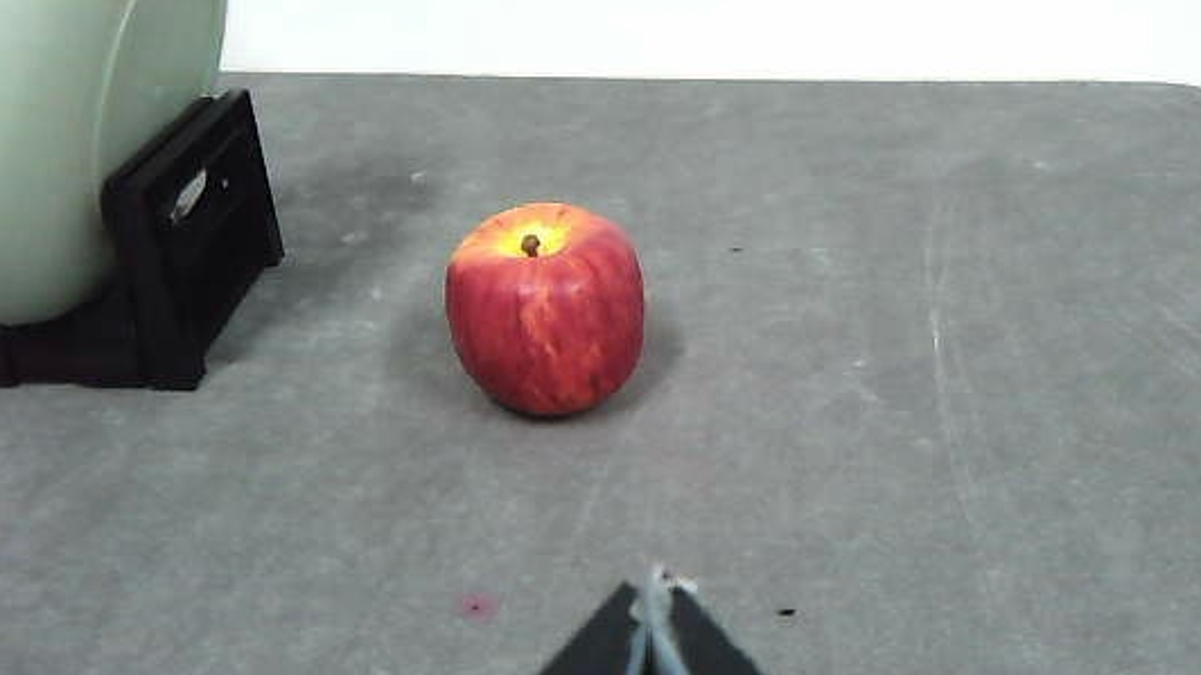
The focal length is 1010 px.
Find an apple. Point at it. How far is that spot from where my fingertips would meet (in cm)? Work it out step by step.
Where the fingertips would meet: at (660, 603), depth: about 13.4 cm
Apple: at (547, 310), depth: about 33.4 cm
Ahead = object depth - fingertip depth = 33.4 - 13.4 = 20.0 cm
Right of the fingertips: about -3.7 cm
Down from the fingertips: about -5.8 cm
Total distance = sqrt(ahead^2 + right^2 + down^2) = sqrt(20.0^2 + (-3.7)^2 + (-5.8)^2) = 21.2 cm
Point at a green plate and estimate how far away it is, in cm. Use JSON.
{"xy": [68, 84], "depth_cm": 31.0}
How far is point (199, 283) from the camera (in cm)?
40.1
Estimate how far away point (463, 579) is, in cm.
30.1
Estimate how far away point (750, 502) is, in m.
0.33
